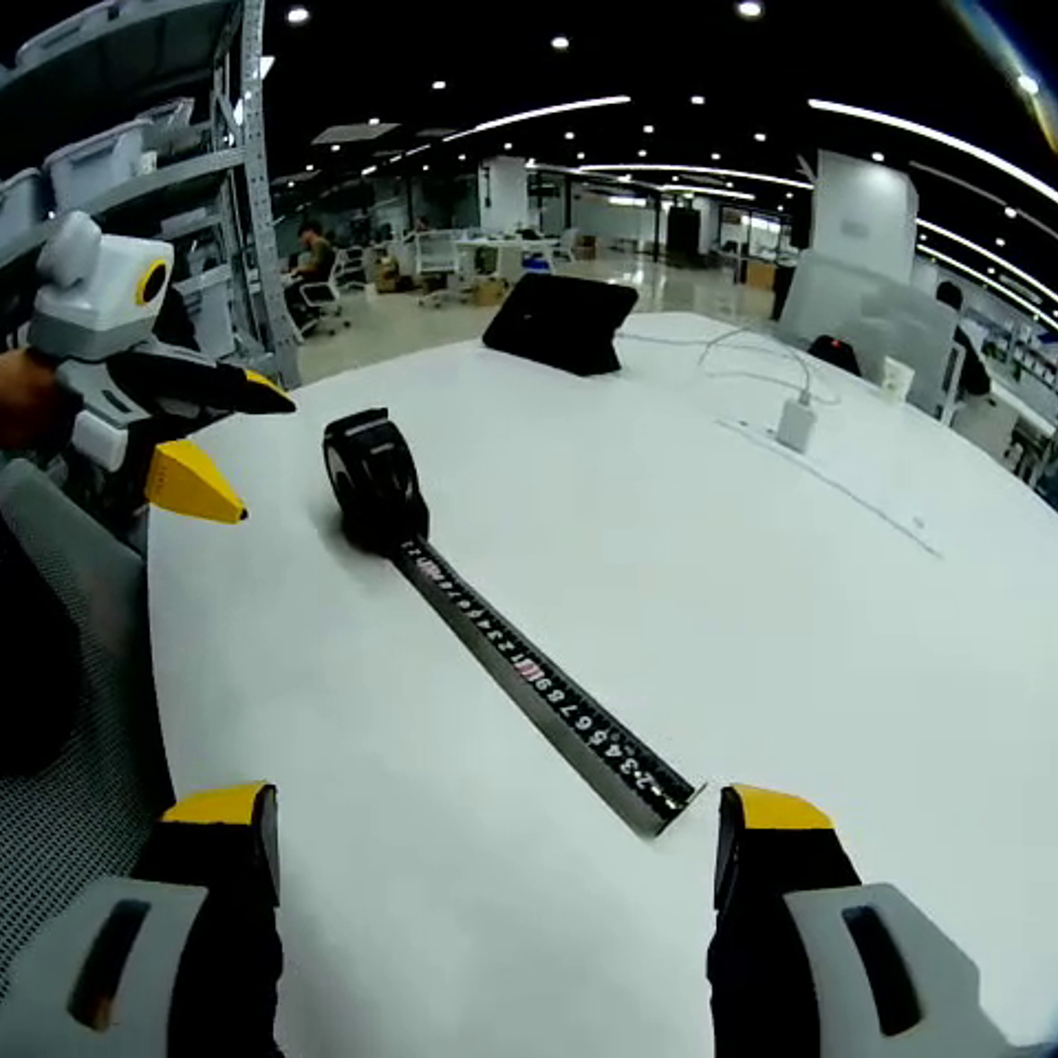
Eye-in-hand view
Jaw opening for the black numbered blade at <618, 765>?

1.1 in

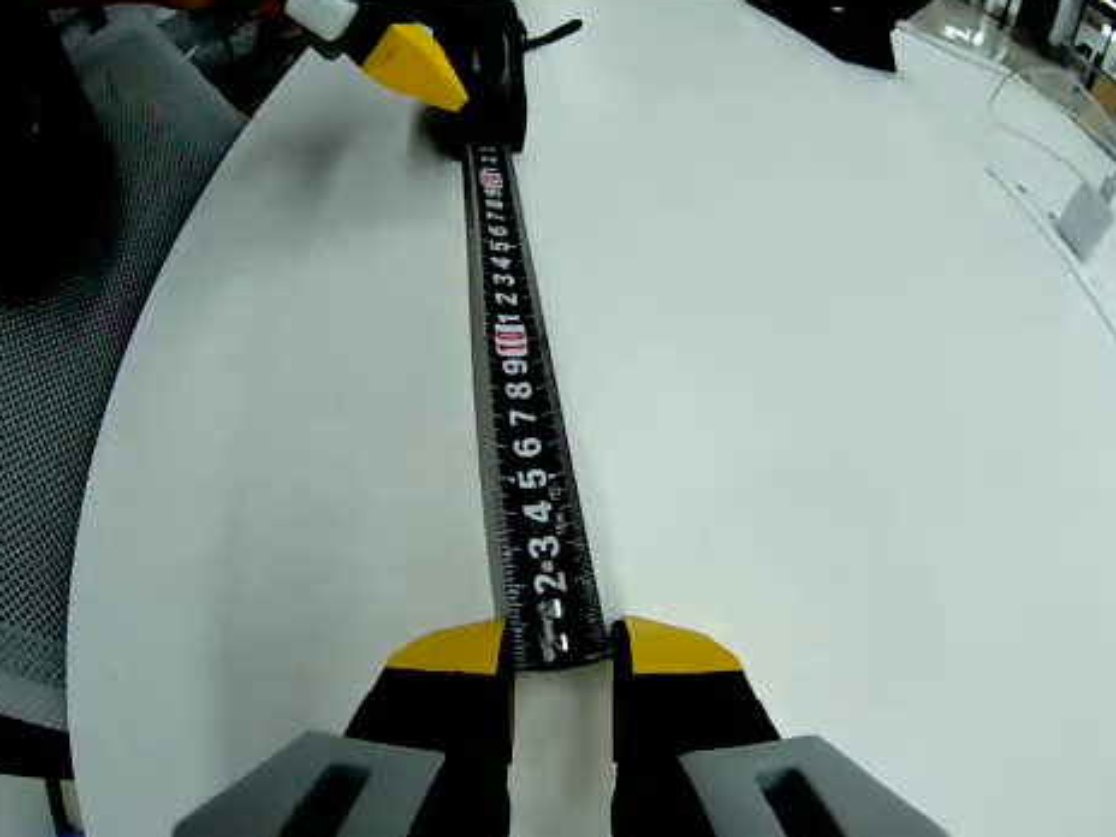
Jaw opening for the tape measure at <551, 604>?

1.0 in

